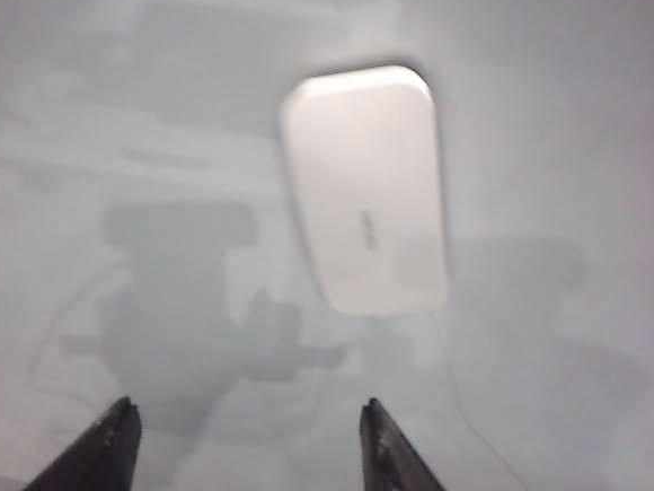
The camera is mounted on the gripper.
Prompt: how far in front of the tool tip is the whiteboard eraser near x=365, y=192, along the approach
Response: Close to 14.1 cm.

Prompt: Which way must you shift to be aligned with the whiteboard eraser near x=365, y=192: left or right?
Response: Right, that's it.

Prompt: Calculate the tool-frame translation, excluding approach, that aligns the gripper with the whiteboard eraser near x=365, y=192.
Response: It's 3.6 cm right and 2.9 cm down in the gripper's frame.

